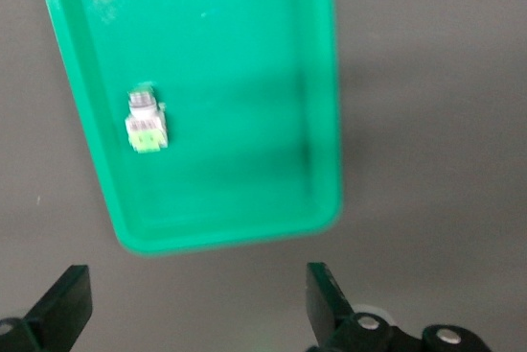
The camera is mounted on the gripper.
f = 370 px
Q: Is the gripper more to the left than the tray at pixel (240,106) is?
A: yes
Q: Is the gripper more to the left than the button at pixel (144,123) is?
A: no
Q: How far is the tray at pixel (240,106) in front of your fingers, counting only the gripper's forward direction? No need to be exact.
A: about 26 centimetres
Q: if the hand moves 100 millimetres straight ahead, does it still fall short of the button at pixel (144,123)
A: yes
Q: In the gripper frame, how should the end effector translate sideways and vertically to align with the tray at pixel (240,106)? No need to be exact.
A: right by 3 centimetres; up by 9 centimetres
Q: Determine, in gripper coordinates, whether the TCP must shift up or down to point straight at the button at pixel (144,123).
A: up
